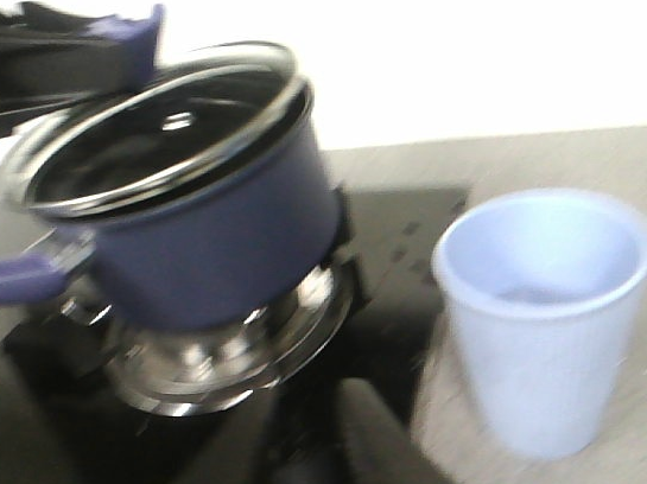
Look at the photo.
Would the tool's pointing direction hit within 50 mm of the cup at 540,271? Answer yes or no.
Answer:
No.
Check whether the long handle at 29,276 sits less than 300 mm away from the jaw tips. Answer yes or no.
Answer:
Yes.
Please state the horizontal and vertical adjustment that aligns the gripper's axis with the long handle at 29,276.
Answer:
132 mm left and 31 mm down.
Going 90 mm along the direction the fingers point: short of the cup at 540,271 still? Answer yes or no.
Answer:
Yes.
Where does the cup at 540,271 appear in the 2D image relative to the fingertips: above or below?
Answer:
Above.
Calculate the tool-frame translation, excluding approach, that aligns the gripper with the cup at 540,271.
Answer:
114 mm right and 30 mm down.
